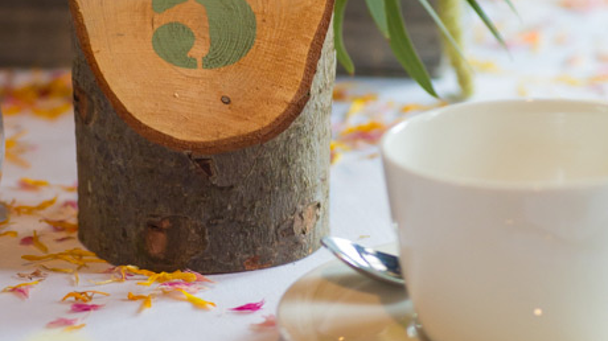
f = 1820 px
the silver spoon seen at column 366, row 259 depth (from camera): 57.9 cm
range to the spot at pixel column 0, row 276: 62.8 cm
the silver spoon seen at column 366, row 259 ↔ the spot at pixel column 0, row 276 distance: 13.2 cm
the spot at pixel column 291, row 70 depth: 61.8 cm
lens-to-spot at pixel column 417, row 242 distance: 52.5 cm
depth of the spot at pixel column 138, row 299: 60.5 cm
